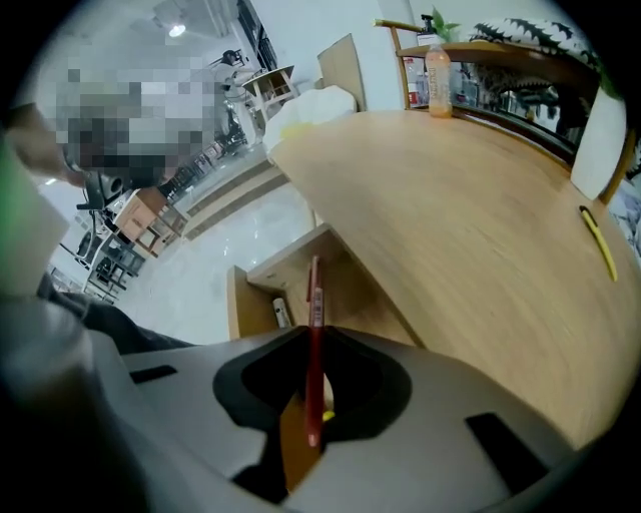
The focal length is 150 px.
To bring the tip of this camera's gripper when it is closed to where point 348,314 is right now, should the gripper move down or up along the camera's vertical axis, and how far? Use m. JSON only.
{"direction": "down", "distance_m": 0.022}

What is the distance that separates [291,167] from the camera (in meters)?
0.236

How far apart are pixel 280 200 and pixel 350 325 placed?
1.132 meters

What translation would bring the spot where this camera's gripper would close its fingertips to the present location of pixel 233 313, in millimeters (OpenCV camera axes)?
(-82, 11, 39)

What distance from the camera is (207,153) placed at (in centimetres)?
247.3

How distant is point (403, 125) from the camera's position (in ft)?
0.810

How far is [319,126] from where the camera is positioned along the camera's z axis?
0.435 m

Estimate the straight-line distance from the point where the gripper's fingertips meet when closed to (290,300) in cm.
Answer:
12.1

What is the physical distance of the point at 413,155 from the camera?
0.510 feet

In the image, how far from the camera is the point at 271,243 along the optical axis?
2.877ft

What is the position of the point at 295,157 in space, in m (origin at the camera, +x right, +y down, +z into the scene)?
(-0.040, -0.185, 0.265)

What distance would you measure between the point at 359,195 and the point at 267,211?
3.551ft

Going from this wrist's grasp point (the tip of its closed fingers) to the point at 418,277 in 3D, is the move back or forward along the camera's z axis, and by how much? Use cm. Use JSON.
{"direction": "back", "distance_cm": 3.1}

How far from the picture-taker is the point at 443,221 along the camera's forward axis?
0.090 meters

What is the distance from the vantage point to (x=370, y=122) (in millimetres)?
317

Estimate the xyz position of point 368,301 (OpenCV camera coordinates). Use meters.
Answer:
(0.064, 0.059, 0.179)

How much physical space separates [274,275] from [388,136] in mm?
299

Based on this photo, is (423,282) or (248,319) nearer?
(423,282)

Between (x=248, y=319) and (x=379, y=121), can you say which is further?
(x=379, y=121)

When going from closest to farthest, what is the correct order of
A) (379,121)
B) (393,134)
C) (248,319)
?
(248,319) → (393,134) → (379,121)

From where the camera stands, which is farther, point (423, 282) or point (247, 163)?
point (247, 163)

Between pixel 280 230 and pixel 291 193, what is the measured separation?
40.8cm

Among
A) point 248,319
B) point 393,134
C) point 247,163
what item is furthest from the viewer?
point 247,163

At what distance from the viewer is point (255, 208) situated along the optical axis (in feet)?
3.944

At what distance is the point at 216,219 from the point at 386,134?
1.527 metres

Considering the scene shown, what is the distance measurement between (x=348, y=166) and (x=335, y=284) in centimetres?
15.6

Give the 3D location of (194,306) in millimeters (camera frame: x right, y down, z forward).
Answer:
(-815, 353, 827)
